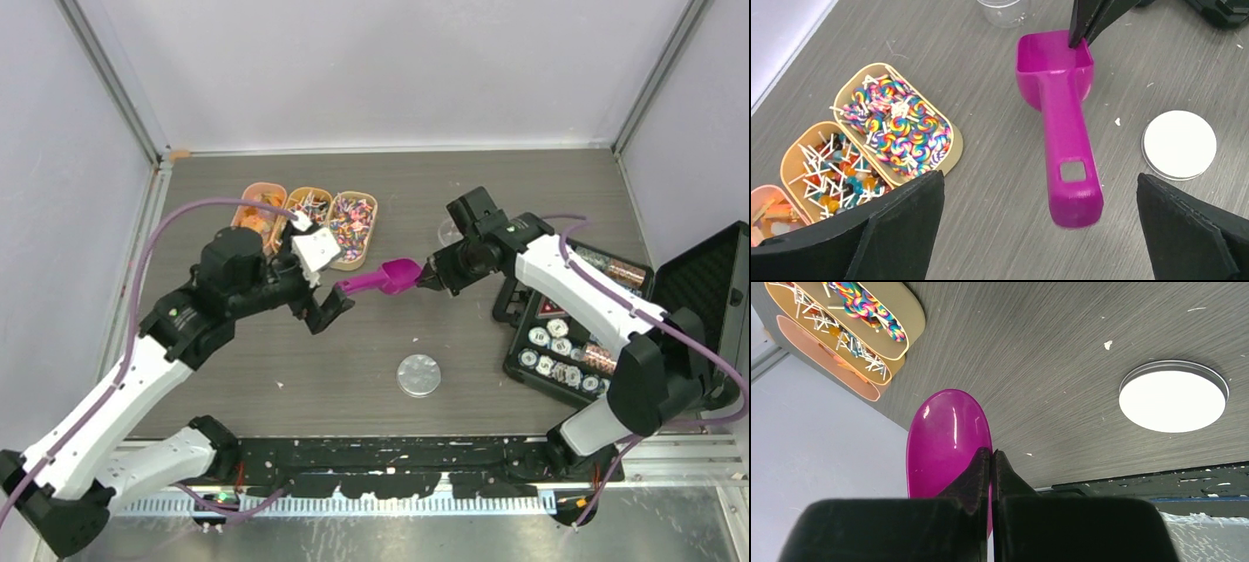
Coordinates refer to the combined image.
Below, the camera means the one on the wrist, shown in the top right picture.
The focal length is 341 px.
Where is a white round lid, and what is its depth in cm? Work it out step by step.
Position in the image: (1180, 146)
Endpoints: (1141, 145), (1216, 145)
Apparent span = 1216 - 1141 = 75 px
Real span ≈ 8.4 cm
Distance = focal length × real span / apparent span = 341 × 8.4 / 75 = 38.2 cm
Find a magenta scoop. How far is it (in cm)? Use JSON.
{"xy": [1065, 137], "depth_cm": 16.6}
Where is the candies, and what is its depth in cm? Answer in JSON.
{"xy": [898, 123], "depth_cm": 44.4}
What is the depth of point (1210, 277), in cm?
8.4
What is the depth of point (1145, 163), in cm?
40.9
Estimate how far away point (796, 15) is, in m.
0.548
